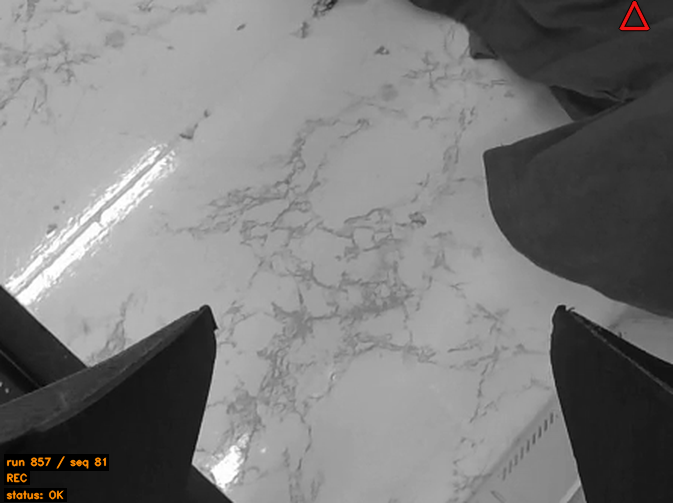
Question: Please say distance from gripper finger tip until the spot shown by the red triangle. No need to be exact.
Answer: 31 cm

